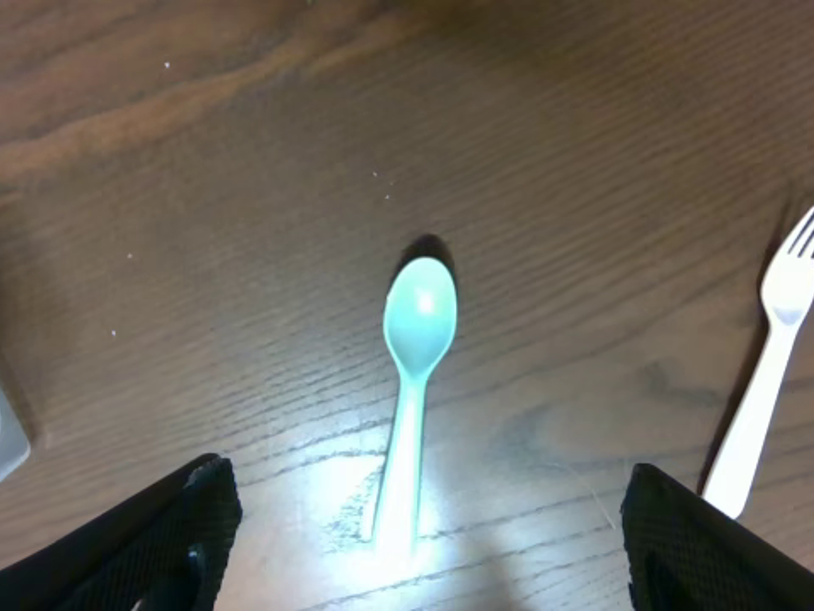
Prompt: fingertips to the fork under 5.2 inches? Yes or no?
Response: No

